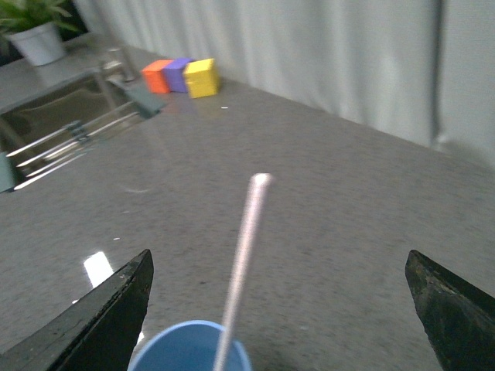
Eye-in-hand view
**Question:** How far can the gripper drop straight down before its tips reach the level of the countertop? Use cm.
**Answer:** 20.7 cm

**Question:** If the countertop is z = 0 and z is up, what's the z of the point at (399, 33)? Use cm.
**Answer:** 14.0 cm

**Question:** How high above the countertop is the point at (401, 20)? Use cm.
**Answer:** 15.6 cm

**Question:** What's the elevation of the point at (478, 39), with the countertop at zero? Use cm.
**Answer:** 14.4 cm

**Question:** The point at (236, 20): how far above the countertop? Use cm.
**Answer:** 13.8 cm

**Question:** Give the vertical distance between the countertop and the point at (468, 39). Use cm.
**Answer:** 14.4 cm

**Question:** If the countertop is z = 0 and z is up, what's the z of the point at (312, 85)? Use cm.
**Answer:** 4.0 cm

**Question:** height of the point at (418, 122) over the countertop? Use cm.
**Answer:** 2.8 cm

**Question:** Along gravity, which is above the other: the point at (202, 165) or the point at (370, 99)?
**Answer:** the point at (370, 99)

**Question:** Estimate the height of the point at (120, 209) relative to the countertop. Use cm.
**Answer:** 0.0 cm

